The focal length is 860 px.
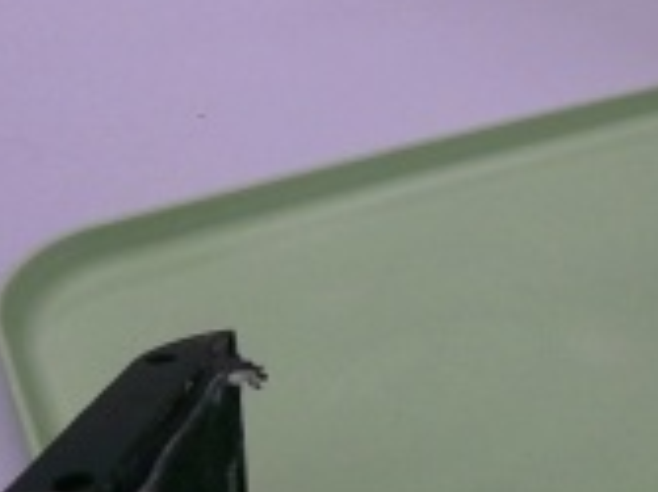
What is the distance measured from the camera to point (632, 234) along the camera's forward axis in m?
0.282

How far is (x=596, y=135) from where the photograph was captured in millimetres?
327

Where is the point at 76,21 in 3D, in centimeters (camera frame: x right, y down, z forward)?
(-10.7, -9.6, 40.0)

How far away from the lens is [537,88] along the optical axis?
36.1 centimetres

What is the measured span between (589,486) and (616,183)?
0.449 feet

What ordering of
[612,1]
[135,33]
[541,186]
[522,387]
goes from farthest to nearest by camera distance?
[612,1] → [135,33] → [541,186] → [522,387]

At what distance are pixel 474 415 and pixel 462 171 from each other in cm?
11.2

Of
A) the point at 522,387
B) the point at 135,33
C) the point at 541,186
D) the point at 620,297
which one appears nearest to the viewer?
the point at 522,387

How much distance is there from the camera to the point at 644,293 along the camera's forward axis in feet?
0.848

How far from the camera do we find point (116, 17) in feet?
1.324

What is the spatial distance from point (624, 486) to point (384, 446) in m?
0.062

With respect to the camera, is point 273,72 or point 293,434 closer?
point 293,434

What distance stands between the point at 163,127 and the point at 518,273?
14.7 centimetres

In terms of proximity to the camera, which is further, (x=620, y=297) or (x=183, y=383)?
(x=620, y=297)

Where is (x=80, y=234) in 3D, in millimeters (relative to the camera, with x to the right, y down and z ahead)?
(-71, -3, 265)

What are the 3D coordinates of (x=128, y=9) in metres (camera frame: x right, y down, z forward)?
(-0.087, -0.105, 0.411)

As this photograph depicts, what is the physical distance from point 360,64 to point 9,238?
16.2 centimetres

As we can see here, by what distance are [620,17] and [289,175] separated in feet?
0.733

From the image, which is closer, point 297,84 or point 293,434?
point 293,434

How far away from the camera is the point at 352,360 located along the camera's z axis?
0.781ft

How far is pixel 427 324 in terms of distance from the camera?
0.813 feet

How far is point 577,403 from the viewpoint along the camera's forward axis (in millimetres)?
224

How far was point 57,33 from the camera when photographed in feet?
1.284
